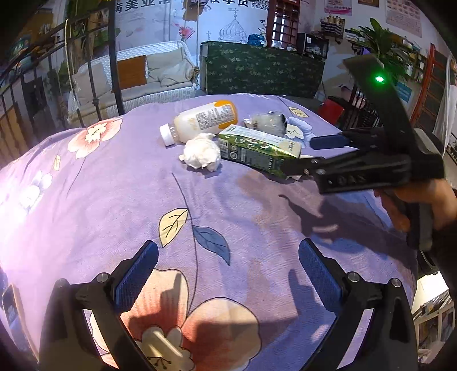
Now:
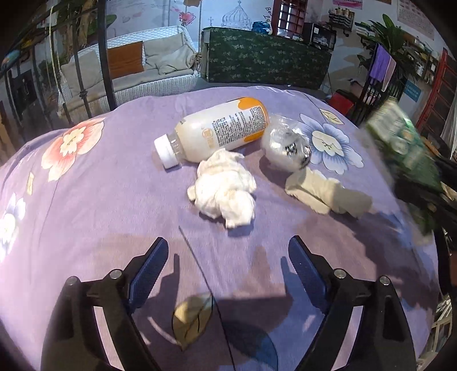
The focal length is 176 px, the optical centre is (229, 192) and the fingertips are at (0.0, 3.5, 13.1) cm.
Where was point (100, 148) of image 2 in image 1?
[119, 136]
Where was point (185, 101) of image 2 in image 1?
[181, 105]
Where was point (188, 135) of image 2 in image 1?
[180, 123]
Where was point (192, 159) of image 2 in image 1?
[183, 140]
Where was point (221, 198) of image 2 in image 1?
[199, 153]
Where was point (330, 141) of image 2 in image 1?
[293, 129]
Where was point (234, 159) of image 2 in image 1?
[209, 137]
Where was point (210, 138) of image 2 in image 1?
[194, 124]
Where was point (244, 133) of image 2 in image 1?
[218, 121]
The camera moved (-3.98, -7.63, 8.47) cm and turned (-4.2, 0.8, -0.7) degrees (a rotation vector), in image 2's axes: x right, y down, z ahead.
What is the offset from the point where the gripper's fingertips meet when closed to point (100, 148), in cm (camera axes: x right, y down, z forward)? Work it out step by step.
Match in image 1: (119, 136)
Lens distortion: too large to triangulate
Estimated depth ≈ 20.3 cm
Right of the camera ≈ -19.3 cm
Down from the camera ≈ -6.4 cm
From the fingertips = (right, down, depth) − fingertips = (-19.3, -6.4, 20.3) − (0.0, 3.5, 13.1) = (-19.3, -9.9, 7.2) cm
Between the fingers? no
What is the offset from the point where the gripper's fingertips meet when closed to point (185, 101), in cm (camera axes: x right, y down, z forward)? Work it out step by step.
Match in image 1: (181, 105)
Lens distortion: too large to triangulate
Estimated depth ≈ 27.8 cm
Right of the camera ≈ -8.0 cm
Down from the camera ≈ -16.3 cm
From the fingertips = (right, down, depth) − fingertips = (-8.0, -16.3, 27.8) − (0.0, 3.5, 13.1) = (-8.0, -19.8, 14.7) cm
Between the fingers? no
